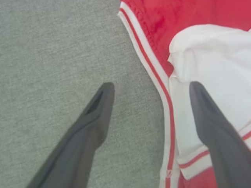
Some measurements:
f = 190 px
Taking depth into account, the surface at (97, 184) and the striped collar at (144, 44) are 12.3 centimetres apart.
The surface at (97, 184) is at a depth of 16.8 centimetres.
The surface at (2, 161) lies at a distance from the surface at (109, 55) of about 12.9 centimetres.
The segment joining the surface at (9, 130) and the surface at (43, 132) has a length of 3.2 centimetres.
